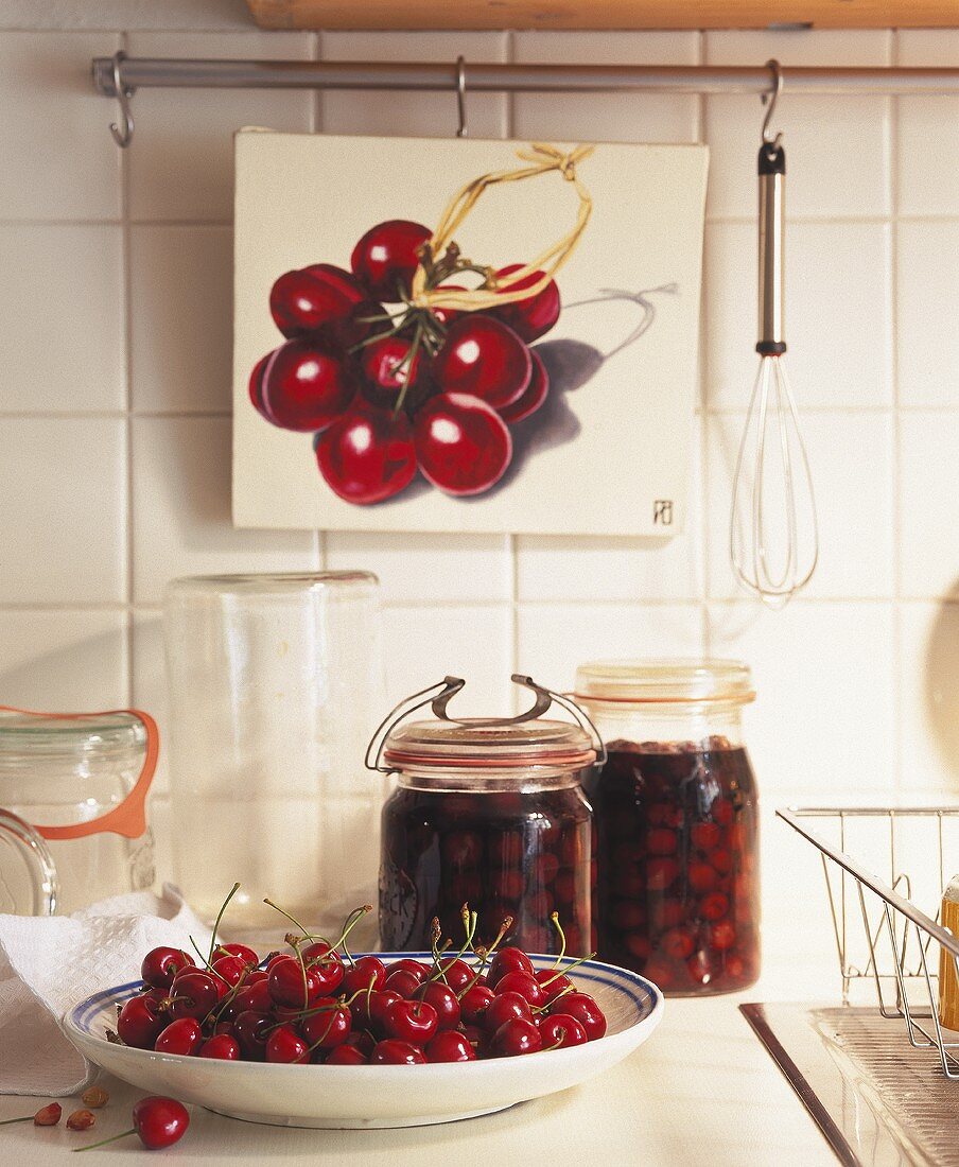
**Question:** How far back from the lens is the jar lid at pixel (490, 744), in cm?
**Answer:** 101.5 cm

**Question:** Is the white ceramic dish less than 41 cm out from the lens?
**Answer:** no

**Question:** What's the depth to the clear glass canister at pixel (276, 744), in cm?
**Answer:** 111.6 cm

